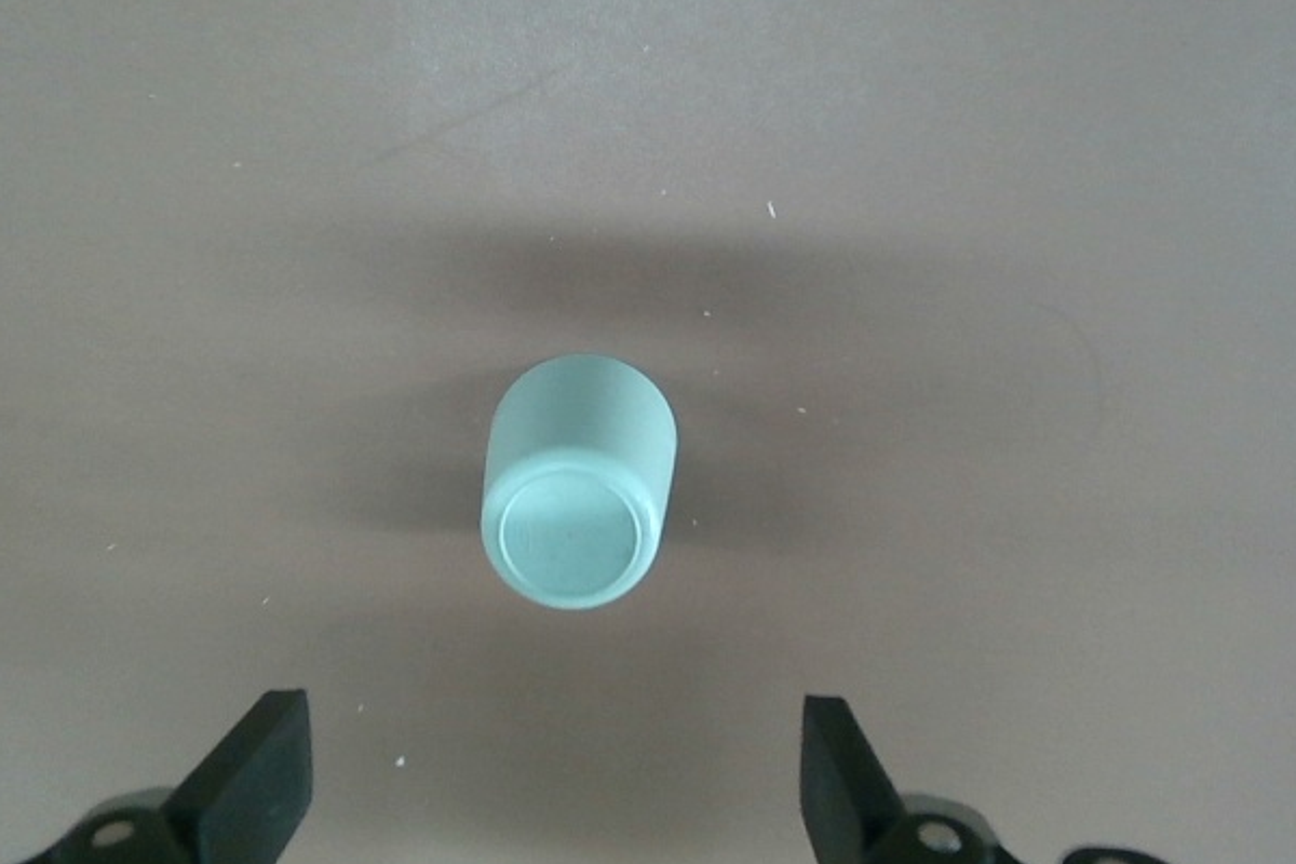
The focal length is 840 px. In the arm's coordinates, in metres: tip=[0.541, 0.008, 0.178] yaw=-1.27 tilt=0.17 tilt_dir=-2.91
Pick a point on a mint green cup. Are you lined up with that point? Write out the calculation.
Mint green cup: pixel (584, 430)
Where the gripper would land: (585, 523)
Offset right in the image ≈ -0.001 m
Offset up in the image ≈ 0.023 m
Image right, in the arm's axes = (cos(yaw), sin(yaw)) = (cos(-1.27), sin(-1.27)) = (0.296, -0.955)
Image up, in the arm's axes = (-sin(yaw), cos(yaw)) = (0.955, 0.296)
Move = offset right * image right + offset up * image up = -0.001 * (0.296, -0.955) + 0.023 * (0.955, 0.296) = (0.022, 0.008) m
Goal = tip + move = (0.541, 0.008) + (0.022, 0.008) = (0.563, 0.016) m
Distance to move = sqrt(0.022^2 + 0.008^2) = 0.023 m
Lined up (within 0.02 m)? 0.023 >= 0.02, so no
